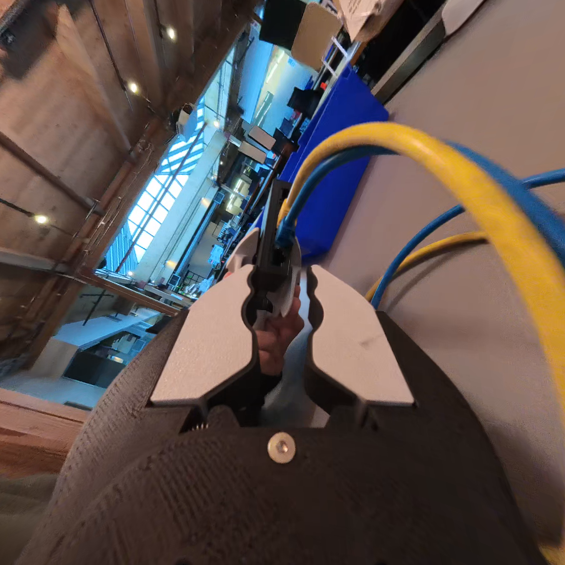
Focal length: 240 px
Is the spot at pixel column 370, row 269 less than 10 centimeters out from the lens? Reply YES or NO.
NO

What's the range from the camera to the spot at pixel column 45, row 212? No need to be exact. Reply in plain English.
Approximately 363 centimeters.

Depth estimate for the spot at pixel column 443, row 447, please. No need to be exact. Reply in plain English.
Roughly 5 centimeters from the viewpoint.

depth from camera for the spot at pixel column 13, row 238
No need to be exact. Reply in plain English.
It's roughly 333 centimeters from the lens.

